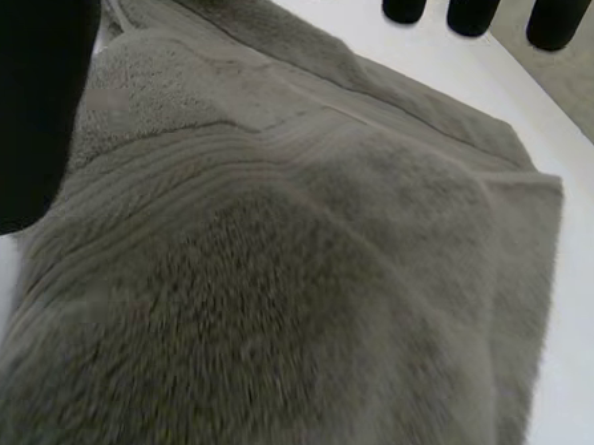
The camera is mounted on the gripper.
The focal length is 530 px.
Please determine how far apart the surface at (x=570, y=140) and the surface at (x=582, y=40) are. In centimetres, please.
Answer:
Straight line: 17.8 cm.
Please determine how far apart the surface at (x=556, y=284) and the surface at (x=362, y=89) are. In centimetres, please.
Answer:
Straight line: 19.0 cm.
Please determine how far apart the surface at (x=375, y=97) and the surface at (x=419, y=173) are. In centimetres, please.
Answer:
Straight line: 11.3 cm.
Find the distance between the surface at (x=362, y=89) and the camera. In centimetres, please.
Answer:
Approximately 38.4 cm.
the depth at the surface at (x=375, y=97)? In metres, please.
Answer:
0.388 m, roughly.
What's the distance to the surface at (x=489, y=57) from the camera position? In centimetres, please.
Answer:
Looks like 67.8 cm.
